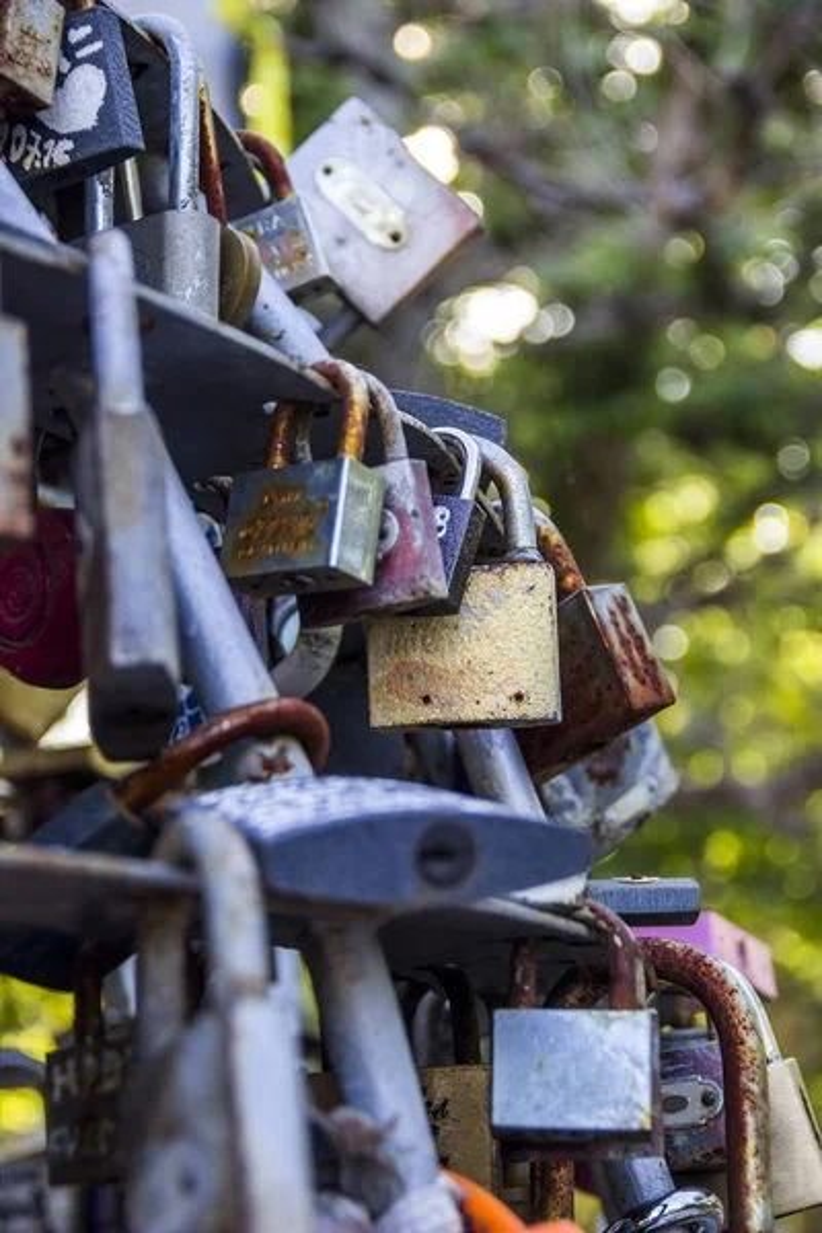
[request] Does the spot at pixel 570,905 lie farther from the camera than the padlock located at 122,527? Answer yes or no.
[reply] yes
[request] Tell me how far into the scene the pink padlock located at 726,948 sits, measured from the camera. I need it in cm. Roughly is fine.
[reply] 76 cm, roughly.
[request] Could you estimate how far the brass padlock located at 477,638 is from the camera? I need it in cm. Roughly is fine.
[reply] 59 cm from the camera.
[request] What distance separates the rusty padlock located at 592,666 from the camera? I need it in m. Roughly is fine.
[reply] Its depth is about 0.65 m.
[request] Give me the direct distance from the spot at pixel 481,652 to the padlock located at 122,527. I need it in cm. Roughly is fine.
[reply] Best guess: 13 cm.
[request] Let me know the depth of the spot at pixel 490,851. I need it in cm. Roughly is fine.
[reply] 49 cm from the camera.
